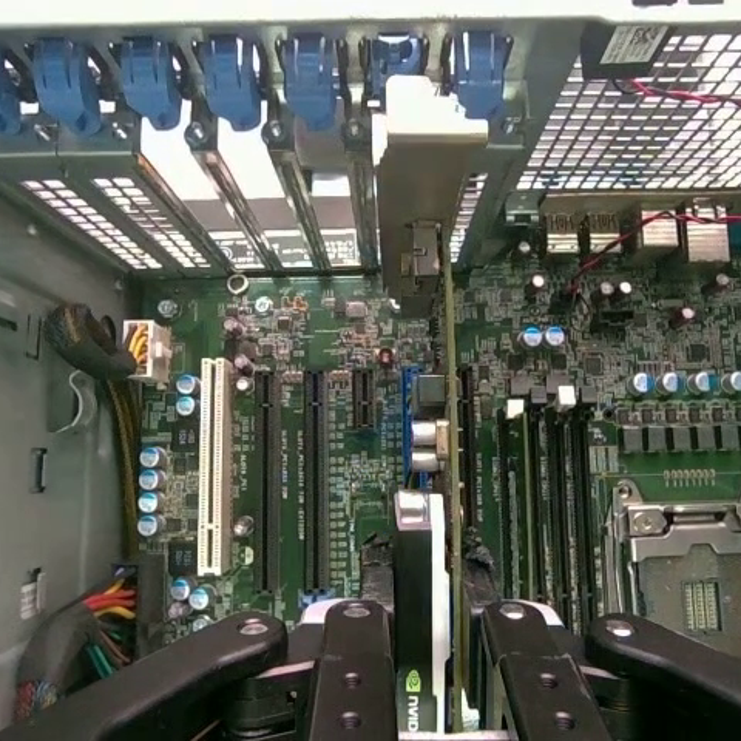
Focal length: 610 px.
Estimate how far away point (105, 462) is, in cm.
27.2
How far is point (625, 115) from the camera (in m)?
0.206
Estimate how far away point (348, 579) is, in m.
0.282
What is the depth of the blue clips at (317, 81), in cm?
17.7
